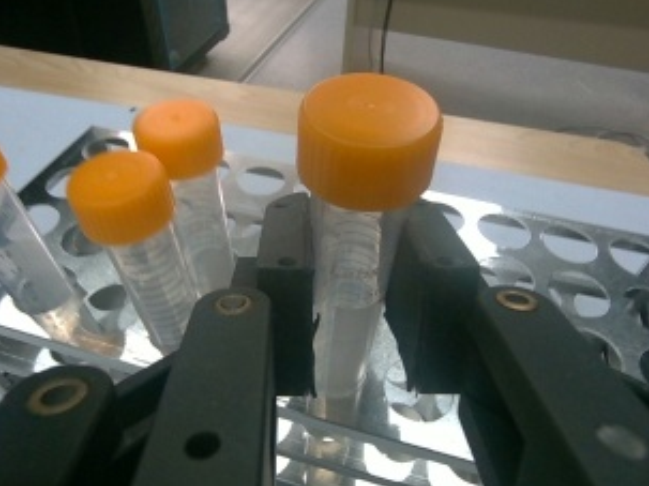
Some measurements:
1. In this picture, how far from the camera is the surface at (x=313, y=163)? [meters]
The camera is 0.061 m from the surface at (x=313, y=163).
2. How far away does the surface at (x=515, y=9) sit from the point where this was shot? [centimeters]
I'd estimate 124.8 cm.
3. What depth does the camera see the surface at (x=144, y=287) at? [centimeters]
Estimated at 11.2 cm.
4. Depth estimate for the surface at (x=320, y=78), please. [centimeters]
The camera is 185.5 cm from the surface at (x=320, y=78).
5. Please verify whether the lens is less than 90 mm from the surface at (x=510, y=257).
nope
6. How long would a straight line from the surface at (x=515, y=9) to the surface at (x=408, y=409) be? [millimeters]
It comes to 1402 mm.
